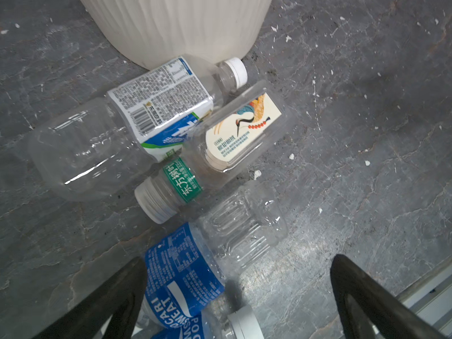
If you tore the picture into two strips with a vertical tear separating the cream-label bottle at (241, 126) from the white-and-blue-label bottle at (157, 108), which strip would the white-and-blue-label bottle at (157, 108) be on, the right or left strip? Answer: left
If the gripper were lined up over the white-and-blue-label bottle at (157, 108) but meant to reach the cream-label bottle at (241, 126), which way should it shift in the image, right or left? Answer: right
